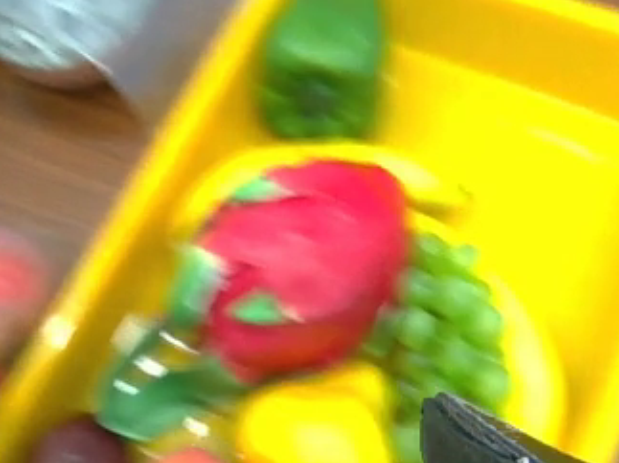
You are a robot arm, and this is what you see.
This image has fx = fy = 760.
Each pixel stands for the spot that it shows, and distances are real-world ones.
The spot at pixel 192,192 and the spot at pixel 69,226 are 3.4 inches apart.
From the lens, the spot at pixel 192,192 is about 15.9 inches away.
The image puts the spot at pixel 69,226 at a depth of 17.0 inches.
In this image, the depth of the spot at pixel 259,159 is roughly 15.8 inches.
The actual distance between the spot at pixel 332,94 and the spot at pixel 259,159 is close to 2.0 inches.
